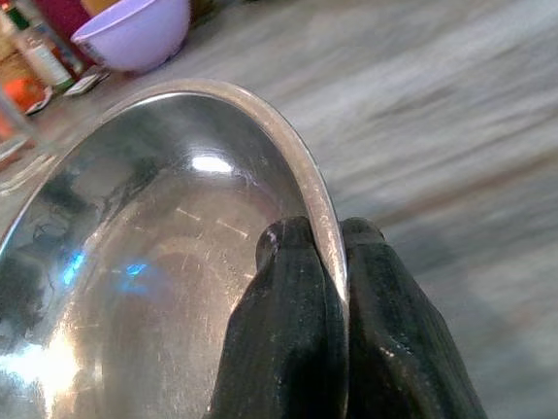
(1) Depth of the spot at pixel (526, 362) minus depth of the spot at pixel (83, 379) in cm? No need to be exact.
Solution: Depth difference is -6 centimetres.
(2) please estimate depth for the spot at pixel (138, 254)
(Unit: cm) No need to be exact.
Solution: It's about 16 centimetres away.
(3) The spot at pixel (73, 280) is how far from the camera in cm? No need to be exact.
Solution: That's 17 centimetres.
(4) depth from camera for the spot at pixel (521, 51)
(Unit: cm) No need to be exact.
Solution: Roughly 17 centimetres from the viewpoint.
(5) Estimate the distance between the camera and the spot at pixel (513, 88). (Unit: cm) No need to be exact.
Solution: I'd estimate 15 centimetres.
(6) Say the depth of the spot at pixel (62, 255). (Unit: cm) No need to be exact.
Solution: Depth: 17 centimetres.
